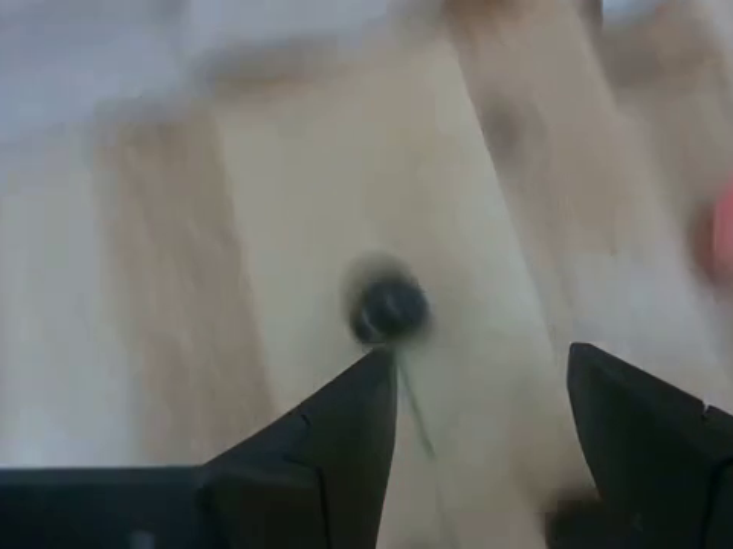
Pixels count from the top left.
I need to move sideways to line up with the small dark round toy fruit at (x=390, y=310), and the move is 2.3 centimeters to the left.
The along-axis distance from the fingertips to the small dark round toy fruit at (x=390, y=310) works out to 2.9 centimeters.
